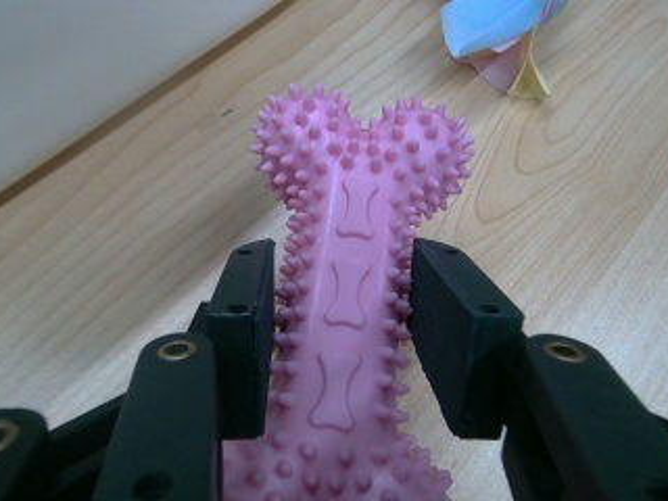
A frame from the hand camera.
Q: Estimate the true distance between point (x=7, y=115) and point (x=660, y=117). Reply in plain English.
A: The vector from point (x=7, y=115) to point (x=660, y=117) has a length of 25.7 cm.
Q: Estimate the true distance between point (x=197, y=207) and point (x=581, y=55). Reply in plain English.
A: The vector from point (x=197, y=207) to point (x=581, y=55) has a length of 19.0 cm.
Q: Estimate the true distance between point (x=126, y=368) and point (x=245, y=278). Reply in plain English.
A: The vector from point (x=126, y=368) to point (x=245, y=278) has a length of 8.8 cm.
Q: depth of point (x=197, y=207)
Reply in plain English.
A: Point (x=197, y=207) sits 17.1 cm from the camera.
